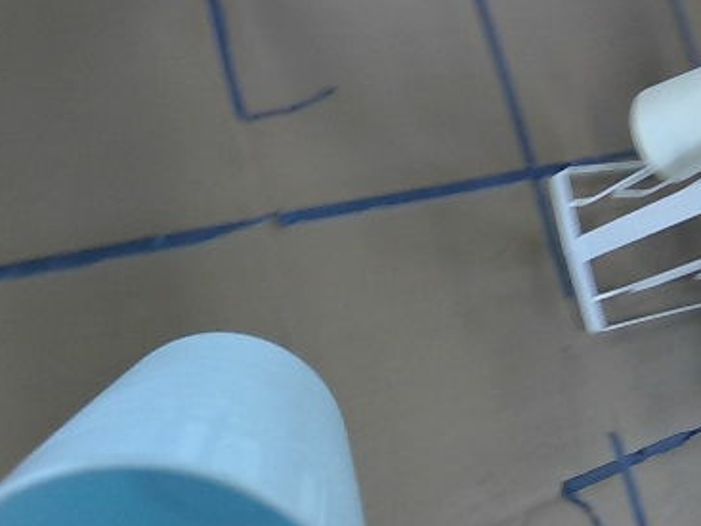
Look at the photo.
Could you figure out which of the point at 207,461 and the point at 20,272 is farther away?
=> the point at 20,272
Need depth of the point at 371,387 from the camera.
=> 60.8 centimeters
Let me know the depth of the point at 680,232.
=> 79.4 centimeters
